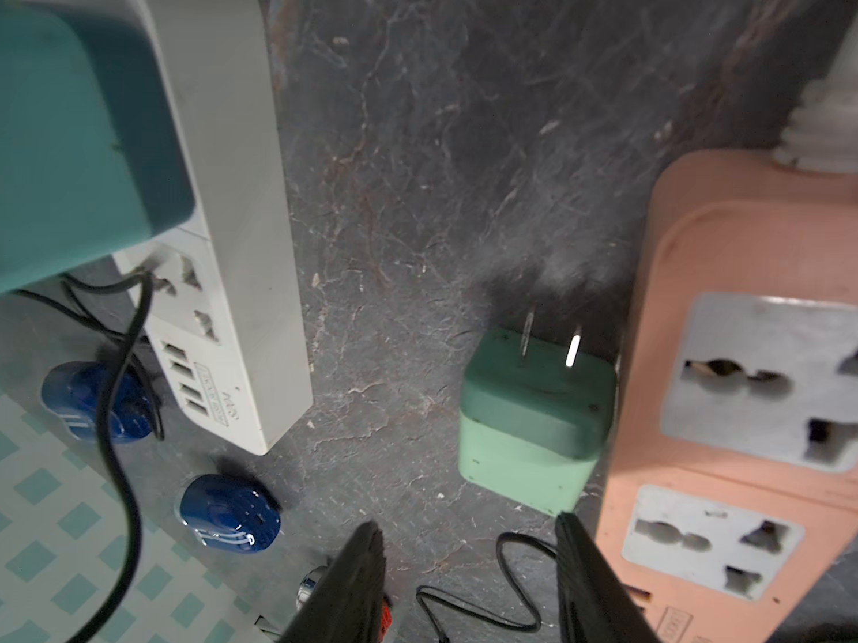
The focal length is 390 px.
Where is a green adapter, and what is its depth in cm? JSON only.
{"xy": [534, 407], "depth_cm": 10.2}
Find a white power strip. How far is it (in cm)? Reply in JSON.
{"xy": [226, 335], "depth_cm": 13.0}
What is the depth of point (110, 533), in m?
0.515
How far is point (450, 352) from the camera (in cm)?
14.1
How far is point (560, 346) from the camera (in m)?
0.118
